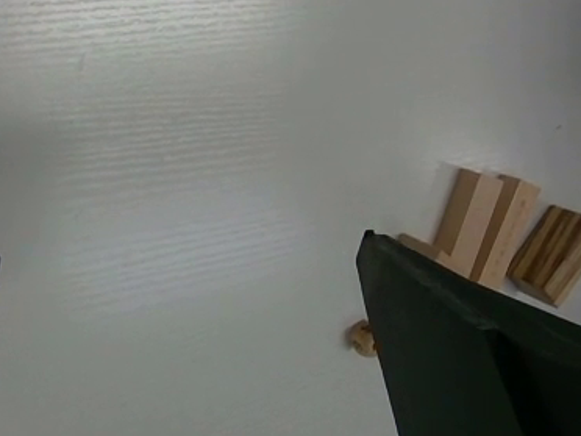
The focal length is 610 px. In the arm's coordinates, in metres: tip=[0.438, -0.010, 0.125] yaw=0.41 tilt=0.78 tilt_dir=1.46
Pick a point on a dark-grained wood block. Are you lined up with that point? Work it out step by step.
Dark-grained wood block: pixel (564, 243)
Spot straight below the gripper: (56, 161)
Gap right in the picture ≈ 0.329 m
Gap up in the picture ≈ -0.085 m
Picture right, in the arm's axes = (cos(yaw), sin(yaw)) = (cos(0.41), sin(0.41)) = (0.917, 0.399)
Picture up, in the arm's axes = (-sin(yaw), cos(yaw)) = (-0.399, 0.917)
Move = gap right × picture right + gap up × picture up = 0.329 × (0.917, 0.399) + (-0.085) × (-0.399, 0.917) = (0.336, 0.053) m
New position = tip + move = (0.438, -0.010) + (0.336, 0.053) = (0.774, 0.043) m
Distance to move = √(0.336² + 0.053²) = 0.340 m
Lined up (within 0.02 m)? 0.340 ≥ 0.02, so no
